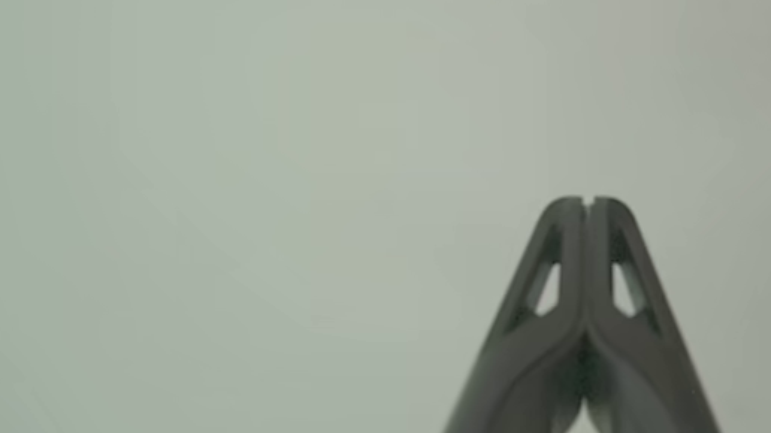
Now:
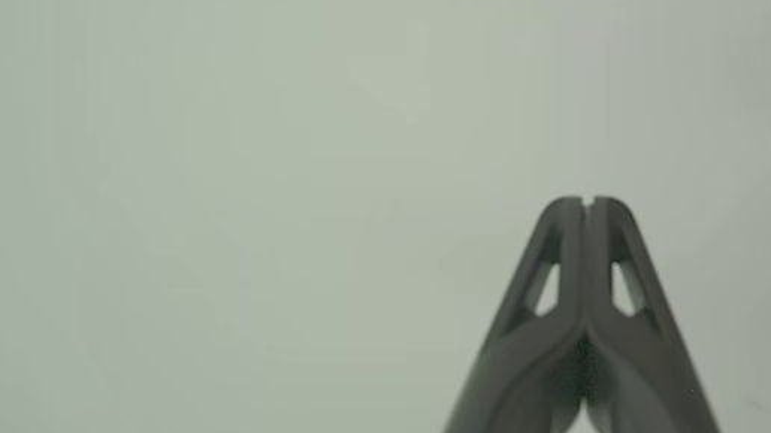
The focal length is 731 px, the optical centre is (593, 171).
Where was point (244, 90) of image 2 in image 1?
[233, 82]
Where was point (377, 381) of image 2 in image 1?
[362, 377]
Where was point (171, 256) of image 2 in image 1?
[155, 247]
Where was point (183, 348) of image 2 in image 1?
[166, 341]
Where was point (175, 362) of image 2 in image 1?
[158, 354]
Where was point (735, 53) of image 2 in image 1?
[727, 54]
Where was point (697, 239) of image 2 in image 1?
[684, 240]
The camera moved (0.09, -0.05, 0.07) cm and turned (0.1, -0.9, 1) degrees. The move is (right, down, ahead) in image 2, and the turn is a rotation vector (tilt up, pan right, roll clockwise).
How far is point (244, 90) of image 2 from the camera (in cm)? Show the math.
Match in image 1: (233, 82)
Lens distortion: small
With the camera's turn undone = (233, 82) rotated by (-0.1, 0.9, -1) degrees = (246, 90)
Shift in x = 246 − 244 = 2 px, too small to triangulate
Depth by eye ≈ 64.9 cm
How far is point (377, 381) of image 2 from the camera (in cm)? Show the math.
Match in image 1: (362, 377)
Lens distortion: small
With the camera's turn undone = (362, 377) rotated by (-0.1, 0.9, -1) degrees = (378, 381)
Shift in x = 378 − 377 = 1 px, too small to triangulate
Depth by eye ≈ 79.9 cm
